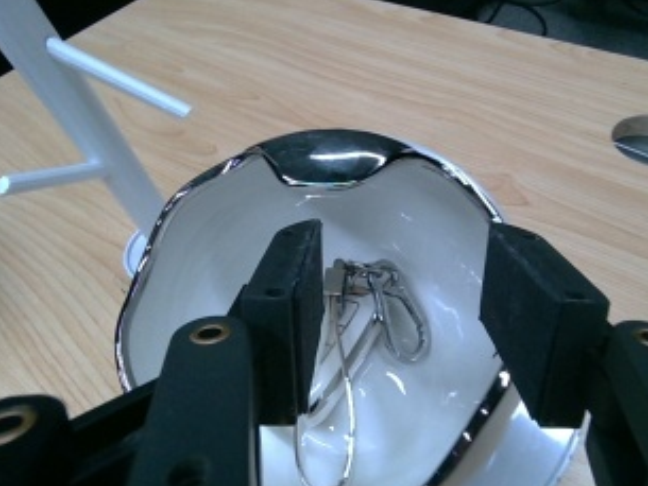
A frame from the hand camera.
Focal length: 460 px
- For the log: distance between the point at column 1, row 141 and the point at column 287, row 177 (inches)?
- approximately 14.9 inches
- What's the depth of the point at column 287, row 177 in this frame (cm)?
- approximately 14.2 centimeters
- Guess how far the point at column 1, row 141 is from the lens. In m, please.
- approximately 0.411 meters
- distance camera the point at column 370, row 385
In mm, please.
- approximately 186 millimeters
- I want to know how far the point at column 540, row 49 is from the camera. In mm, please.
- approximately 348 millimeters
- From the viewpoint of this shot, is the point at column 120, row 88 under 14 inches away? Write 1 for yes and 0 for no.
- 1
